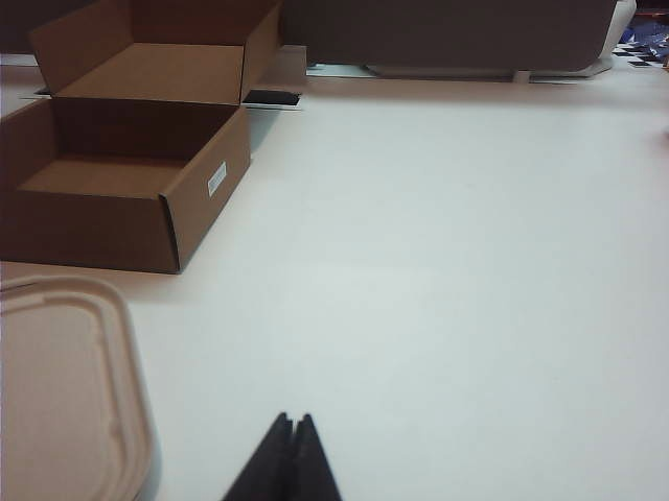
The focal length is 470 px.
fingertip plane to the box @ column 125, row 198: 21.3 centimeters
sensor-to-lid @ column 63, row 391 distance: 25.4 centimeters
the box @ column 125, row 198 lateral offset from the gripper axis: left 13.3 centimeters
TCP lateral offset to the lid @ column 63, row 391: left 14.1 centimeters
